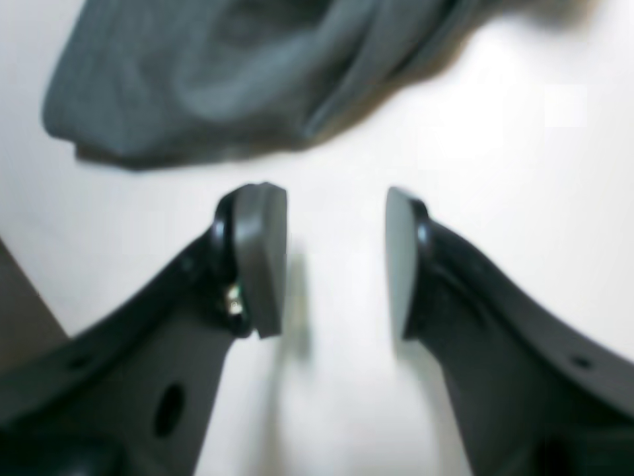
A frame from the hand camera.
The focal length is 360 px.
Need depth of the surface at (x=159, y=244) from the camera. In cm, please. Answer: about 17 cm
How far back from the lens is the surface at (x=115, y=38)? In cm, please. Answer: about 17 cm
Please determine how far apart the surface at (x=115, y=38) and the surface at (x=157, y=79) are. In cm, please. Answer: about 3 cm
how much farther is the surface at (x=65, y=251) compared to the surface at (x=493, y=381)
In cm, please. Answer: about 13 cm
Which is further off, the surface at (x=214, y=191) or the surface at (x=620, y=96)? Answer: the surface at (x=214, y=191)
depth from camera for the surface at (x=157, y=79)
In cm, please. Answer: about 16 cm
